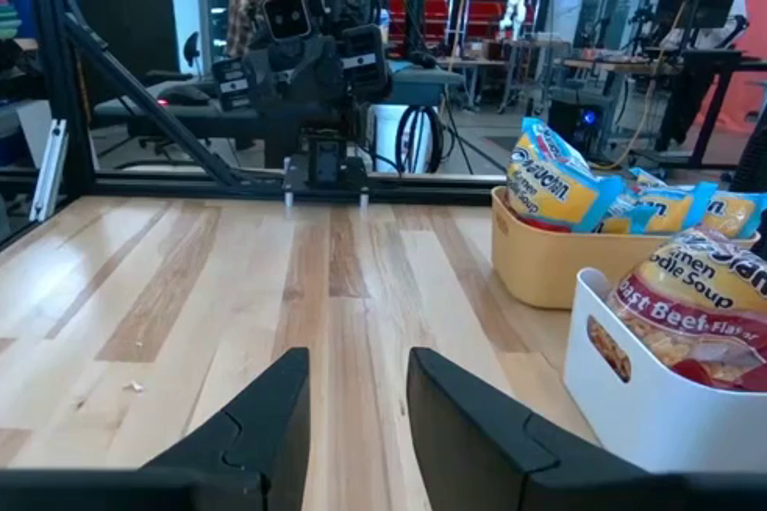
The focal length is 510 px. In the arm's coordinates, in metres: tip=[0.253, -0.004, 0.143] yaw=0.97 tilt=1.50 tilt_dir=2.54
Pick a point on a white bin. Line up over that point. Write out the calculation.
White bin: pixel (675, 424)
Spot straight below the gripper: below the picture
Offset right in the picture ~ 0.175 m
Offset up in the picture ~ 0.110 m
Picture right, in the arm's axes = (cos(yaw), sin(yaw)) = (cos(0.97), sin(0.97)) = (0.565, 0.825)
Picture up, in the arm's axes = (-sin(yaw), cos(yaw)) = (-0.825, 0.565)
Move = offset right * picture right + offset up * picture up = 0.175 * (0.565, 0.825) + 0.110 * (-0.825, 0.565) = (0.008, 0.207) m
Target = tip + move = (0.253, -0.004) + (0.008, 0.207) = (0.261, 0.203) m
Distance to move = sqrt(0.008**2 + 0.207**2) = 0.207 m
Lined up before the move (within 0.02 m)? 0.207 >= 0.02, so no
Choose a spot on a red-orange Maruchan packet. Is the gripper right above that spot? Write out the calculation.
Red-orange Maruchan packet: pixel (709, 305)
Spot straight below the gripper: below the picture
Offset right in the picture ~ 0.208 m
Offset up in the picture ~ 0.153 m
Picture right, in the arm's axes = (cos(yaw), sin(yaw)) = (cos(0.97), sin(0.97)) = (0.565, 0.825)
Picture up, in the arm's axes = (-sin(yaw), cos(yaw)) = (-0.825, 0.565)
Move = offset right * picture right + offset up * picture up = 0.208 * (0.565, 0.825) + 0.153 * (-0.825, 0.565) = (-0.009, 0.258) m
Target = tip + move = (0.253, -0.004) + (-0.009, 0.258) = (0.244, 0.254) m
Distance to move = sqrt((-0.009)**2 + 0.258**2) = 0.258 m
Lined up (within 0.02 m)? 0.258 >= 0.02, so no
